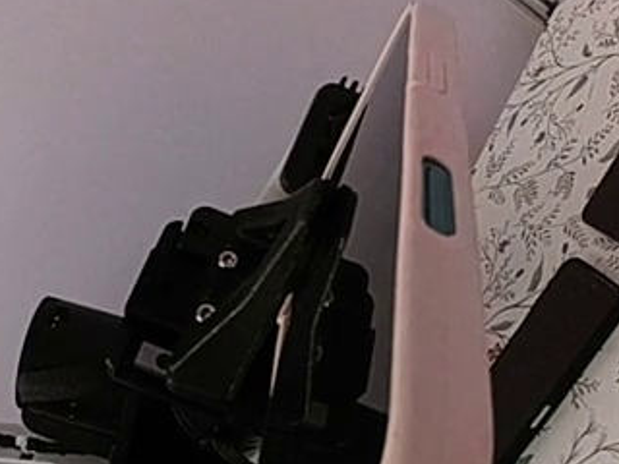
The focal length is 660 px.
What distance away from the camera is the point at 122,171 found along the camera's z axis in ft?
2.148

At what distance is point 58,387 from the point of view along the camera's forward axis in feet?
0.901

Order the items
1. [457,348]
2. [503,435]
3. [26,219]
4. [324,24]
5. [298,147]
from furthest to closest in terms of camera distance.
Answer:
[324,24], [26,219], [503,435], [298,147], [457,348]

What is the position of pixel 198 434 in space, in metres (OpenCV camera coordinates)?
(-0.048, 0.085, 0.270)

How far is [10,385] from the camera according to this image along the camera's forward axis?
640 millimetres

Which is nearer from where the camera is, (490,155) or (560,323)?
(560,323)

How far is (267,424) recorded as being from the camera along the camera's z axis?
205 millimetres

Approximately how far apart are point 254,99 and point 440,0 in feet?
0.808

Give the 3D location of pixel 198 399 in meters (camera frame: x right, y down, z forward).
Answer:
(-0.036, 0.053, 0.204)

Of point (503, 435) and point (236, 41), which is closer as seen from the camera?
point (503, 435)

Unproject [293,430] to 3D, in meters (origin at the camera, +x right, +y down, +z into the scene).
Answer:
(-0.006, 0.063, 0.205)

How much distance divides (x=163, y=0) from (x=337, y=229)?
1.837ft

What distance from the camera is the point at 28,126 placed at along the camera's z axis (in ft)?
2.053

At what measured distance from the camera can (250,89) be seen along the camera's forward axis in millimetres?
681

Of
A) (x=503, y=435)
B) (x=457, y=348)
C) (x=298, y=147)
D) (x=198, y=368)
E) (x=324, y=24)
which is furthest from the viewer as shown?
(x=324, y=24)

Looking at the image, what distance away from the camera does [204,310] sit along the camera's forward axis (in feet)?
0.685

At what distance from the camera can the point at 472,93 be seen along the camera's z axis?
742 mm

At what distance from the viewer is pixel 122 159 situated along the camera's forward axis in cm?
65.4

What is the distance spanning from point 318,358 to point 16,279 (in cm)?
53.8

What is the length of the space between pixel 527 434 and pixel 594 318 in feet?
0.286

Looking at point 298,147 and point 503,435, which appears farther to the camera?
point 503,435

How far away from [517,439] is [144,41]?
0.514 metres

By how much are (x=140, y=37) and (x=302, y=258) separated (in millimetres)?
546
